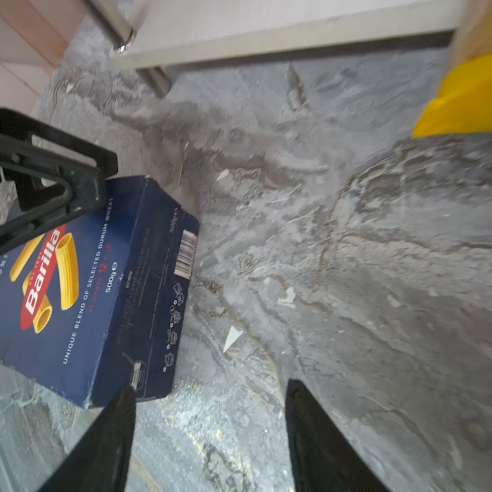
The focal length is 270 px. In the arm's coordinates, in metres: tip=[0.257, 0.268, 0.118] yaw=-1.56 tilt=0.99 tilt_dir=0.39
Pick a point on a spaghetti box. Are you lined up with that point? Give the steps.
Spaghetti box: at (75, 315)
Where the gripper would land if it went straight down: (280, 385)
Error right in the picture ≈ -0.105 m
Error up in the picture ≈ 0.039 m
Picture right, in the arm's axes = (cos(yaw), sin(yaw)) = (cos(-1.56), sin(-1.56)) = (0.011, -1.000)
Picture up, in the arm's axes = (-sin(yaw), cos(yaw)) = (1.000, 0.011)
Move = error right × picture right + error up × picture up = -0.105 × (0.011, -1.000) + 0.039 × (1.000, 0.011) = (0.038, 0.105) m
Target = tip + move = (0.257, 0.268) + (0.038, 0.105) = (0.295, 0.373) m
Distance to move = √(0.038² + 0.105²) = 0.112 m
Lined up (within 0.02 m)? 0.112 ≥ 0.02, so no
